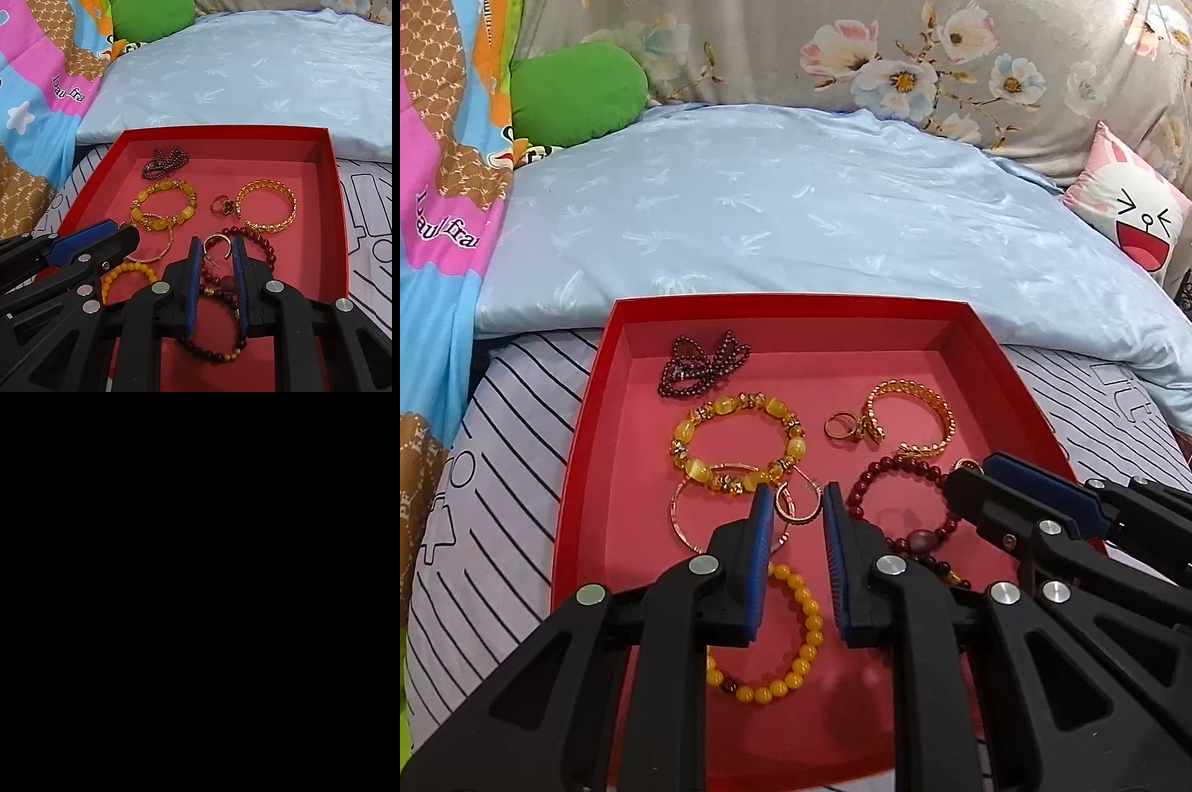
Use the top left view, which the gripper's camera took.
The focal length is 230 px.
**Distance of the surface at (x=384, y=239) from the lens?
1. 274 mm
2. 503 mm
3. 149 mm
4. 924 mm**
3.

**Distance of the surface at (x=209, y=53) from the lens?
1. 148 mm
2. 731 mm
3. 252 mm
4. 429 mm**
4.

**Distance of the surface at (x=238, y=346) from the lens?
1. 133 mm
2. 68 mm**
1.

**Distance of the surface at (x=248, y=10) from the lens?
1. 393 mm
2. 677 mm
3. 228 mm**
2.

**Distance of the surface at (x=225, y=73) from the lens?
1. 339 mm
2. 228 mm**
1.

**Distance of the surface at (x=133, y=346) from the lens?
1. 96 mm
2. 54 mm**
2.

